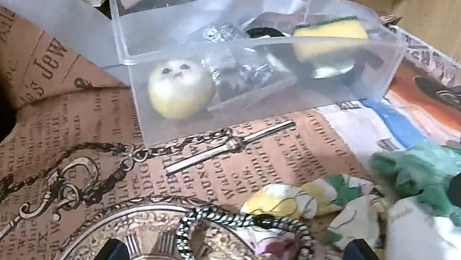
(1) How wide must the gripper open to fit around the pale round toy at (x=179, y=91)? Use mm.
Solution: Roughly 42 millimeters.
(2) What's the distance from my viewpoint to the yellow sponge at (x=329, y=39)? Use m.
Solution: Roughly 0.174 meters.
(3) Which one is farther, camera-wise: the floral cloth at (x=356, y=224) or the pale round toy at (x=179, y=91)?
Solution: The pale round toy.
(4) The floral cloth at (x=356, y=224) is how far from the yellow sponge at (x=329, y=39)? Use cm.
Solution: Roughly 13.0 centimeters.
